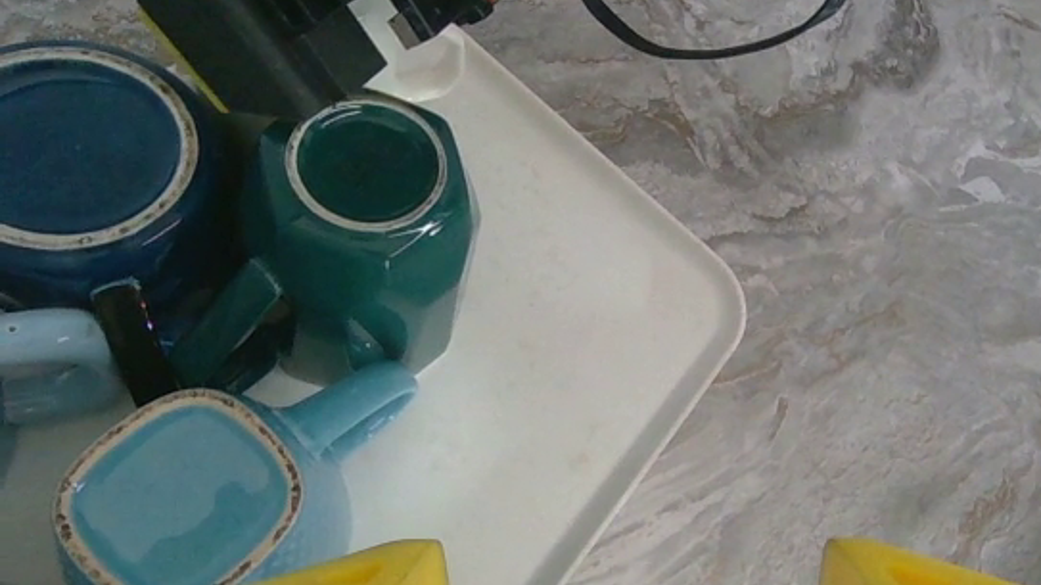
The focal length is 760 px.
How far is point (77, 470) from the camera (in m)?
0.18
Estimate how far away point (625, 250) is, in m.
0.38
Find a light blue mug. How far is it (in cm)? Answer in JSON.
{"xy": [211, 493], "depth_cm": 18.8}
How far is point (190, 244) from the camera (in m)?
0.24
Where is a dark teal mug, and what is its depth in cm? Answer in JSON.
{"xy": [359, 210], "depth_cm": 22.0}
